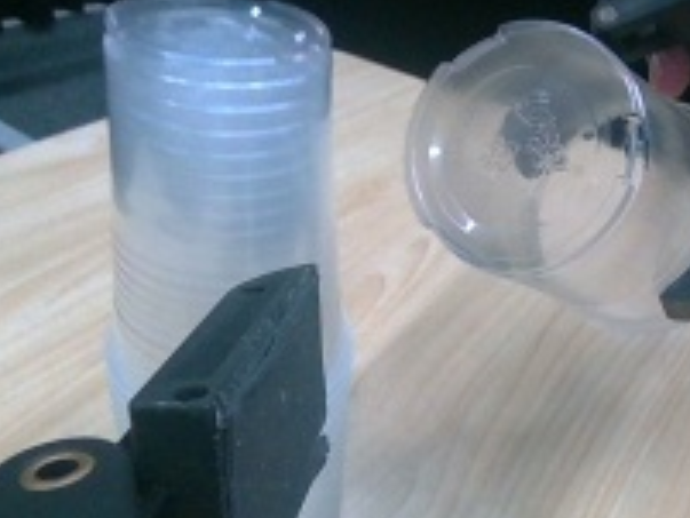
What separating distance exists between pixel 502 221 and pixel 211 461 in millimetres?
87

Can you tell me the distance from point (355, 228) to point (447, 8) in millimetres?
889

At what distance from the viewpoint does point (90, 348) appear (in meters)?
0.363

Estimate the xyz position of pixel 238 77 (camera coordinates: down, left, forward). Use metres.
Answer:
(-0.038, 0.021, 0.165)

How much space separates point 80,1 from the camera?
2452mm

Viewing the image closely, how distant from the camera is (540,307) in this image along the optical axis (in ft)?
1.330

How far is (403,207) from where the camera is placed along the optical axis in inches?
19.23

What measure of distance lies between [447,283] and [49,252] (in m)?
0.212

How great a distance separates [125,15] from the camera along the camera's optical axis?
0.181 meters

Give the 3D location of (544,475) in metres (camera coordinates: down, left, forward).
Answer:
(0.092, -0.084, 0.305)

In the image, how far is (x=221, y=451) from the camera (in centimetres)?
7.3

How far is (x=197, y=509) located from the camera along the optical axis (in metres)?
0.074

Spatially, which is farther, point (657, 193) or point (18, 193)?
point (18, 193)

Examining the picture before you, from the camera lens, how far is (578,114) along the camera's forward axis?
13.6 centimetres

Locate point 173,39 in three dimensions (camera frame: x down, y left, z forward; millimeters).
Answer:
(-47, 36, 172)

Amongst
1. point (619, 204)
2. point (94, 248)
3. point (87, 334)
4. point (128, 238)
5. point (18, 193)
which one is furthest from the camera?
point (18, 193)

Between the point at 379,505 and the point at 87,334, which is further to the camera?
the point at 87,334

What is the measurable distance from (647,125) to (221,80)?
0.289ft

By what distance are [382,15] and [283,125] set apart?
1246 mm

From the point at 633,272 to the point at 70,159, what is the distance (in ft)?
1.397

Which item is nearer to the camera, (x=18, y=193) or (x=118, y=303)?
(x=118, y=303)

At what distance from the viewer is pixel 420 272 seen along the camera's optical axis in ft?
1.402

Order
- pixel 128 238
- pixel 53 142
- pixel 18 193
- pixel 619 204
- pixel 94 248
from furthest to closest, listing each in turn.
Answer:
pixel 53 142
pixel 18 193
pixel 94 248
pixel 128 238
pixel 619 204
